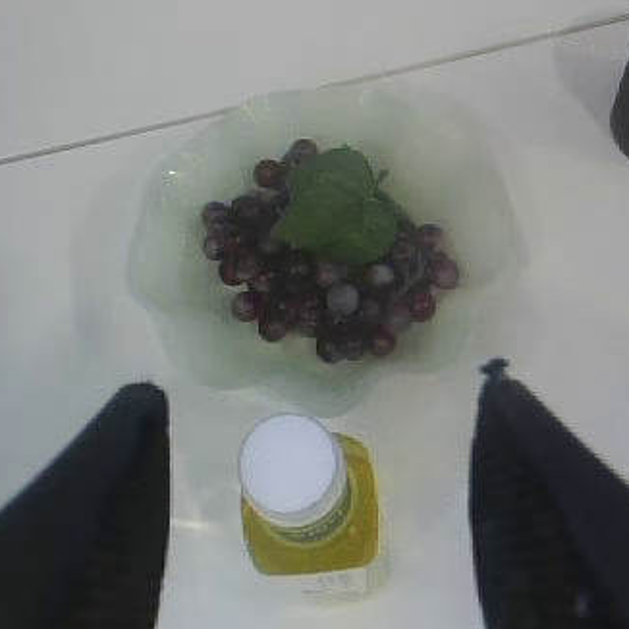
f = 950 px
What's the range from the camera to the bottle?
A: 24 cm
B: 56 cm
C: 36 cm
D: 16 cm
C
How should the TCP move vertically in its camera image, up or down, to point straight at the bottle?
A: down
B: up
A
